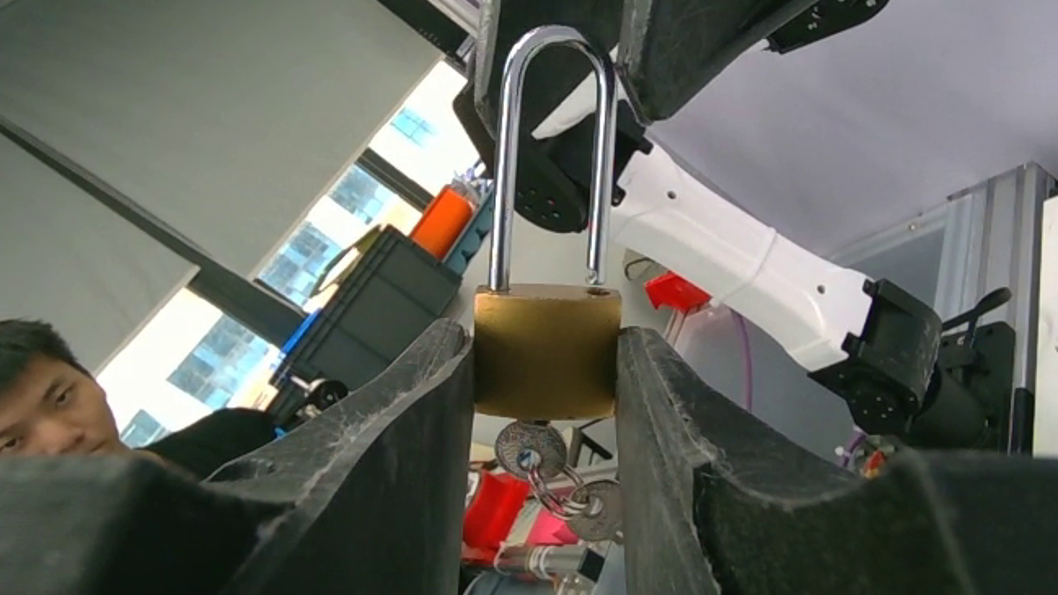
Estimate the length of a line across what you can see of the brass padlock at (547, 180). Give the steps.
Actual span ≈ 8.1 cm
Endpoints: (547, 26), (547, 419)
Apparent span = 419 - 26 = 393 px
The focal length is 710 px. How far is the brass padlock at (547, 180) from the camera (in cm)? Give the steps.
Depth = focal length * actual span / apparent span = 710 * 8.1 / 393 = 14.6 cm
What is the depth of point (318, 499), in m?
0.054
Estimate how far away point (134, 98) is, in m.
2.442
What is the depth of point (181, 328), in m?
2.359
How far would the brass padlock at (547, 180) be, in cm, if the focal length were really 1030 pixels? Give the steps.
Depth = focal length * actual span / apparent span = 1030 * 8.1 / 393 = 21.2 cm
